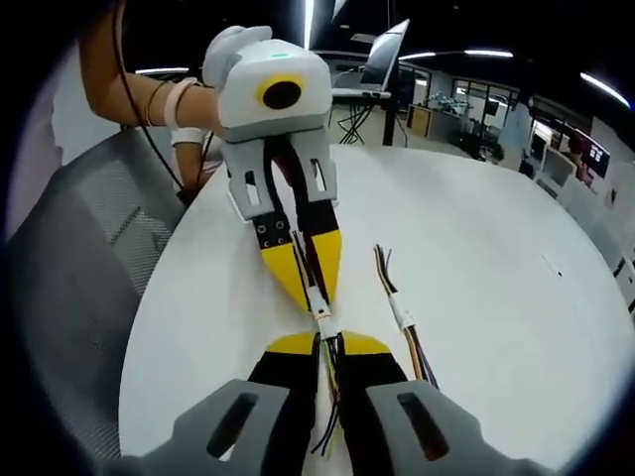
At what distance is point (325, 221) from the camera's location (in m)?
0.139

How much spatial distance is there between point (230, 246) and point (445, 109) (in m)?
6.004

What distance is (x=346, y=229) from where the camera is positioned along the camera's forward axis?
0.790 ft

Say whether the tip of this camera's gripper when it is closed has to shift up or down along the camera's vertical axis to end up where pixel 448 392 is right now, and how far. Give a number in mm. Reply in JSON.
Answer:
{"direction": "down", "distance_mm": 56}

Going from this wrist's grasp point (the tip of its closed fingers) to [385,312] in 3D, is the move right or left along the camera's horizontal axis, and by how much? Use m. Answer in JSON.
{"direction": "right", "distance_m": 0.039}

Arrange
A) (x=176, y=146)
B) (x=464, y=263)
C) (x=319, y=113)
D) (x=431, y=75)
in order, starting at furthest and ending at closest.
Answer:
(x=431, y=75), (x=176, y=146), (x=464, y=263), (x=319, y=113)

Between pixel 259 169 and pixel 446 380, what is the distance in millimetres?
208

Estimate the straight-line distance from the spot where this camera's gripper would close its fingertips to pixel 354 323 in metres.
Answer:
0.030

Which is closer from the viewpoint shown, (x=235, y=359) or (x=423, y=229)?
(x=235, y=359)

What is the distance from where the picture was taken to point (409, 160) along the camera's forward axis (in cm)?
45.0

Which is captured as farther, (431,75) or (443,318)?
(431,75)

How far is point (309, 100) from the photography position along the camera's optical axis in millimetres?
107

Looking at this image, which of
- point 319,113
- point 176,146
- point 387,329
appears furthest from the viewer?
point 176,146

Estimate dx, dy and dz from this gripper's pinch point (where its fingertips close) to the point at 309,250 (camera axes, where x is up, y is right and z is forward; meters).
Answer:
(0.049, -0.022, 0.013)

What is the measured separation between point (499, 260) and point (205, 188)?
18.63 inches

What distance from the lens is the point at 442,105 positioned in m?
3.962

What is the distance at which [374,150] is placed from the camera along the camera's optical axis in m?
0.489

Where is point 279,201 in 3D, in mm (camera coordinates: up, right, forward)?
(28, -32, 141)

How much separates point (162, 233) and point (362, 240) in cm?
26.9

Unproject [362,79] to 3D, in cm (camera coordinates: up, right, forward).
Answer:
(60.6, 14.1, 60.3)

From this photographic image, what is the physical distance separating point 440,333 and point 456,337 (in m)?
0.018

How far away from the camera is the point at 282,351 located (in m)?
0.086

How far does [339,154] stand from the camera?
0.447 m

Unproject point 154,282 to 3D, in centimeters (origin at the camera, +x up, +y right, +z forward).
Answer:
(-4.5, -18.7, 16.9)

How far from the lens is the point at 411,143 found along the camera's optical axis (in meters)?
3.498

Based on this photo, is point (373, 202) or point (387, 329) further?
point (373, 202)

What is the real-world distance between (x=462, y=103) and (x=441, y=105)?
2.073ft
